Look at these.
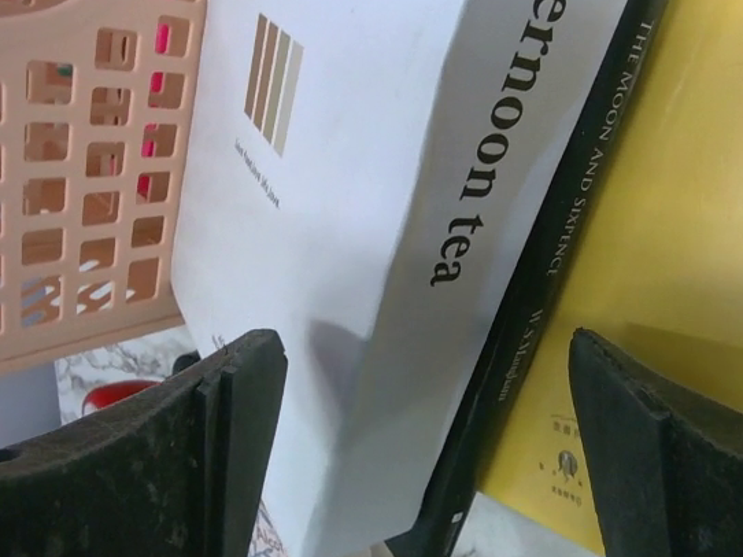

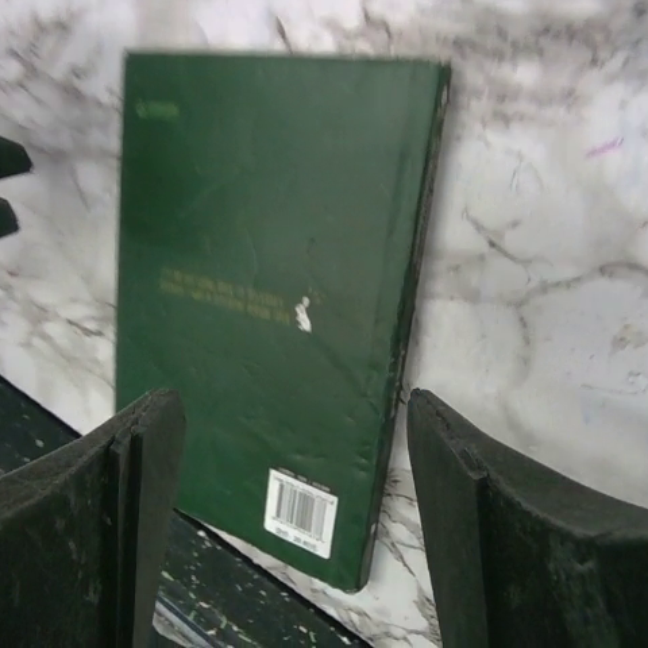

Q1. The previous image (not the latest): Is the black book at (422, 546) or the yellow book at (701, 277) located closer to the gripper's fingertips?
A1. the yellow book

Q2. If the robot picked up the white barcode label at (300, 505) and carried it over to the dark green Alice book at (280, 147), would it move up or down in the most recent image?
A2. up

